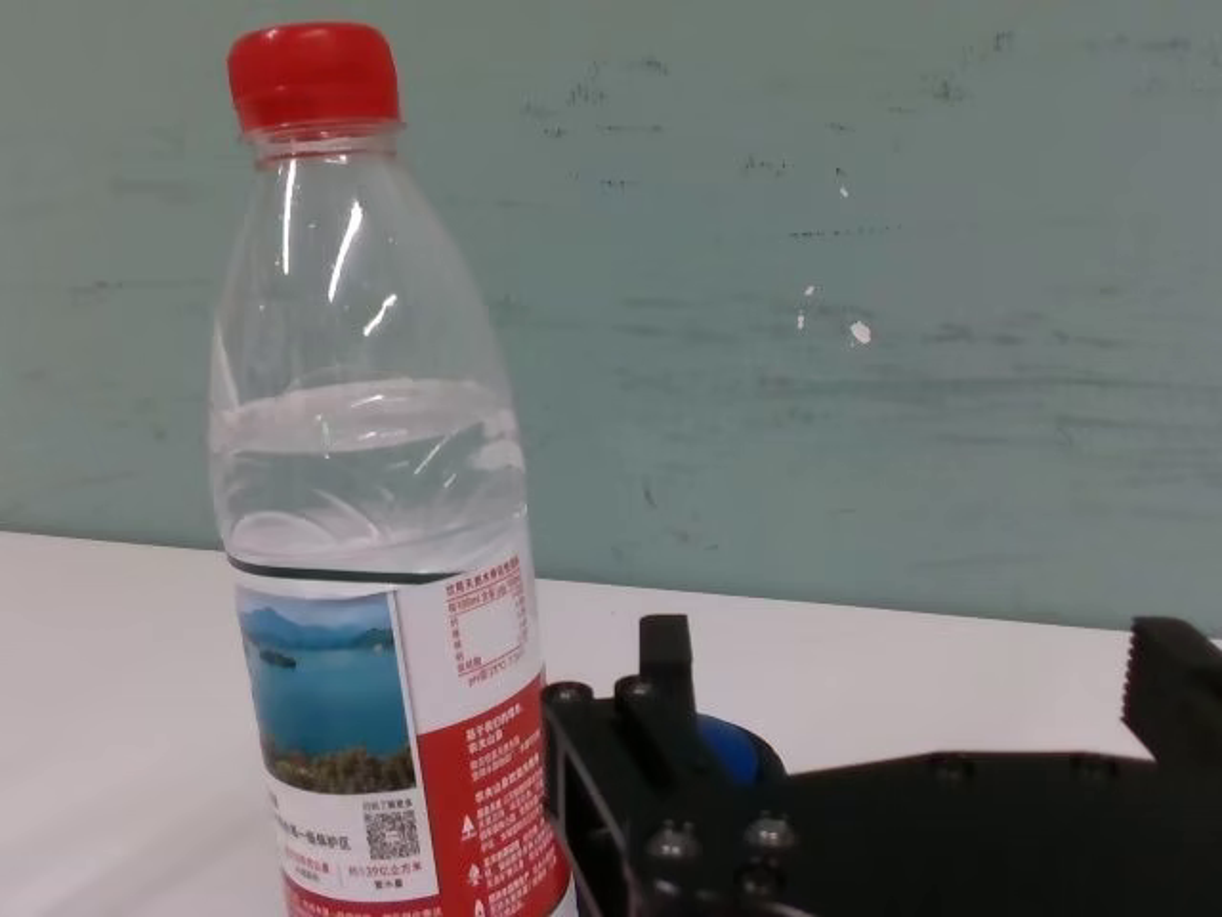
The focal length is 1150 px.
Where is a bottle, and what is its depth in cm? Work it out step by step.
Position in the image: (367, 453)
Edges: (215, 494), (522, 459)
Span in the image = sqrt((522 - 215)^2 + (494 - 459)^2) = 309 px
Physical span ≈ 6.1 cm
Distance from the camera = focal length * physical span / span in the image = 1150 * 6.1 / 309 = 22.7 cm
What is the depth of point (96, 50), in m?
0.620
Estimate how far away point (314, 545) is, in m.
0.216
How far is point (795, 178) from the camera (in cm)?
47.7
